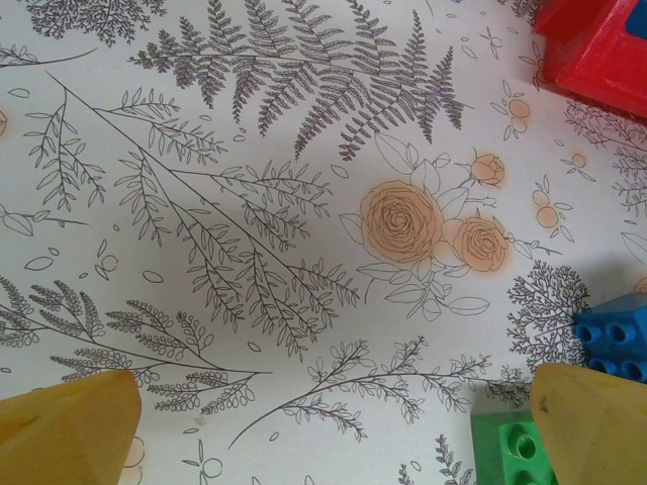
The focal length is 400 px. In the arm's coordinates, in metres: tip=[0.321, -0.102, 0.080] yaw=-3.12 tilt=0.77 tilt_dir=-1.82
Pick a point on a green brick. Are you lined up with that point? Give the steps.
Green brick: pixel (511, 455)
Spot straight below the gripper: (292, 375)
Gap right in the picture ≈ 0.078 m
Gap up in the picture ≈ -0.029 m
Picture right, in the arm's axes = (cos(yaw), sin(yaw)) = (cos(-3.12), sin(-3.12)) = (-1.000, -0.022)
Picture up, in the arm's axes = (-sin(yaw), cos(yaw)) = (0.022, -1.000)
Move = gap right × picture right + gap up × picture up = 0.078 × (-1.000, -0.022) + (-0.029) × (0.022, -1.000) = (-0.079, 0.027) m
Goal = tip + move = (0.321, -0.102) + (-0.079, 0.027) = (0.242, -0.075) m
Distance to move = √((-0.079)² + 0.027²) = 0.083 m
Lined up (within 0.02 m)? 0.083 ≥ 0.02, so no
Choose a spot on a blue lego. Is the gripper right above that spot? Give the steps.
Blue lego: pixel (612, 330)
Spot straight below the gripper: (292, 375)
Gap right in the picture ≈ 0.133 m
Gap up in the picture ≈ 0.016 m
Picture right, in the arm's axes = (cos(yaw), sin(yaw)) = (cos(-3.12), sin(-3.12)) = (-1.000, -0.022)
Picture up, in the arm's axes = (-sin(yaw), cos(yaw)) = (0.022, -1.000)
Move = gap right × picture right + gap up × picture up = 0.133 × (-1.000, -0.022) + 0.016 × (0.022, -1.000) = (-0.133, -0.019) m
Goal = tip + move = (0.321, -0.102) + (-0.133, -0.019) = (0.188, -0.121) m
Distance to move = √((-0.133)² + (-0.019)²) = 0.134 m
Lined up (within 0.02 m)? 0.134 ≥ 0.02, so no
